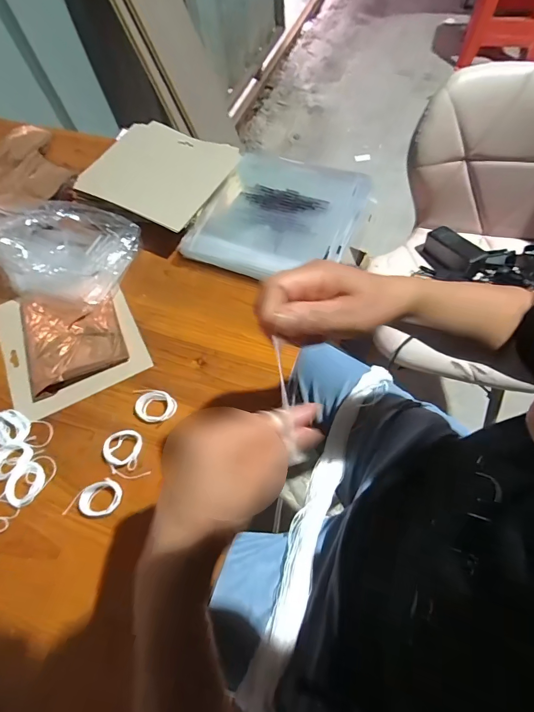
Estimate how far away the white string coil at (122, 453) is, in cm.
40.4
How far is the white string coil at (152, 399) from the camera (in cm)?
42.8
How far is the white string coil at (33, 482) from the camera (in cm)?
39.6
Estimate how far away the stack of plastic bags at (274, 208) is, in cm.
54.1
